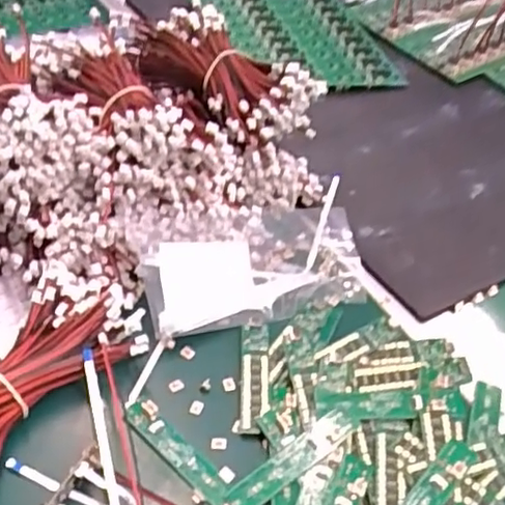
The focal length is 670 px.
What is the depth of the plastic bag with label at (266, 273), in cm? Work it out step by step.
Edges: (146, 297), (354, 242)
True span ≈ 15.0 cm
Span in the image = √((354 − 146)² + (297 − 242)²) = 215 px
Distance = focal length × true span ÷ span in the image = 670 × 15.0 ÷ 215 = 46.7 cm
